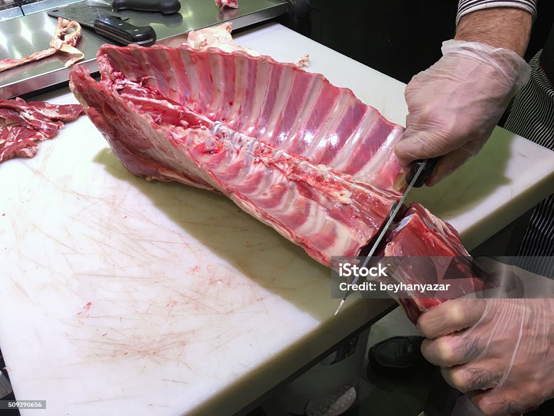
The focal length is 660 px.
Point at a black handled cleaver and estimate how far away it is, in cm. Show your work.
Location: (107, 24)
Opposite edges: (48, 10), (155, 40)
Size in pixels = sqrt((155 - 48)^2 + (40 - 10)^2) = 111 px
Physical size: about 18.2 cm
Distance from the camera = focal length * physical size / size in pixels = 660 * 18.2 / 111 = 108.2 cm
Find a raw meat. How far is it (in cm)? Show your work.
Location: (261, 145)
Opposite edges: (75, 68), (466, 254)
Size in pixels = sqrt((466 - 75)^2 + (254 - 68)^2) = 433 px
Physical size: about 54.6 cm
Distance from the camera = focal length * physical size / size in pixels = 660 * 54.6 / 433 = 83.2 cm
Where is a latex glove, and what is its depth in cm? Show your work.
Location: (458, 104)
Opposite edges: (406, 166), (503, 49)
Size in pixels = sqrt((503 - 406)^2 + (166 - 49)^2) = 152 px
Physical size: about 17.8 cm
Distance from the camera = focal length * physical size / size in pixels = 660 * 17.8 / 152 = 77.3 cm
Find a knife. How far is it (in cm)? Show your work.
Location: (414, 181)
Opposite edges: (335, 314), (428, 158)
Size in pixels = sqrt((428 - 335)^2 + (314 - 158)^2) = 182 px
Physical size: about 20.4 cm
Distance from the camera = focal length * physical size / size in pixels = 660 * 20.4 / 182 = 74.0 cm
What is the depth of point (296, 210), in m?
0.76
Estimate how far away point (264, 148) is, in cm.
83.9
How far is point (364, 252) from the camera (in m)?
0.72
